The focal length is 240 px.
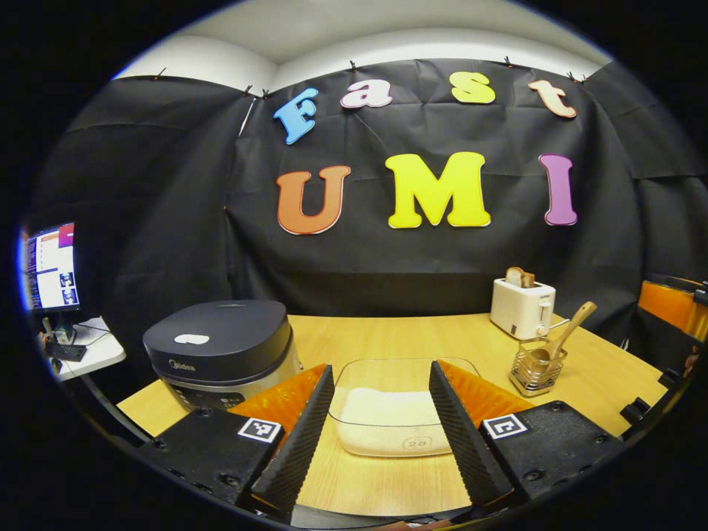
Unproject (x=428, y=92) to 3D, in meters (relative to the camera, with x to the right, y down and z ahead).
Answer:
(0.255, -0.770, 0.636)

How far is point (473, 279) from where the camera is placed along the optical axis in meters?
0.701

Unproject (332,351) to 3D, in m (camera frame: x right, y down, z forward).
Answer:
(-0.061, 0.249, 0.563)

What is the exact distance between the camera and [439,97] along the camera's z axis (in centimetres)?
62.4

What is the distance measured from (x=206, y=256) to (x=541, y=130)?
4.708ft

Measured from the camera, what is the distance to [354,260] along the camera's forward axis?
80.1 cm

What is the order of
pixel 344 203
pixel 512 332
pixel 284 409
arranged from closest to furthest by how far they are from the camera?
pixel 284 409
pixel 512 332
pixel 344 203

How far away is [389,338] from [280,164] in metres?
0.878

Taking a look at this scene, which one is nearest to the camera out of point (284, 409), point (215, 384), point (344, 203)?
point (284, 409)

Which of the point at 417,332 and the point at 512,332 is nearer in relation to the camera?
the point at 512,332

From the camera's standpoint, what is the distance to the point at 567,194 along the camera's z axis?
505 mm

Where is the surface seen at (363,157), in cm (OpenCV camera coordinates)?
(2.3, -44.8, 77.2)

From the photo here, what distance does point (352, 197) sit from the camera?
79.2 cm

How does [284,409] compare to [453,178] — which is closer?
[284,409]

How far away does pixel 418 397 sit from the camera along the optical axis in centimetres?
31.4

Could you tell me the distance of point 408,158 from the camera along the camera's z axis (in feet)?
2.296

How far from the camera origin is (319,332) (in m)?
0.704

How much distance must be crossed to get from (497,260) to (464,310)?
0.752 ft

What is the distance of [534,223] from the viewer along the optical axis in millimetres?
579

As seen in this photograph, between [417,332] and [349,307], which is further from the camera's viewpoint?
[349,307]

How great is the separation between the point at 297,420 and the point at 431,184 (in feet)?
2.511

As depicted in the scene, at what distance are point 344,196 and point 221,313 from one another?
622mm

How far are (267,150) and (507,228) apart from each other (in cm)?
104.1
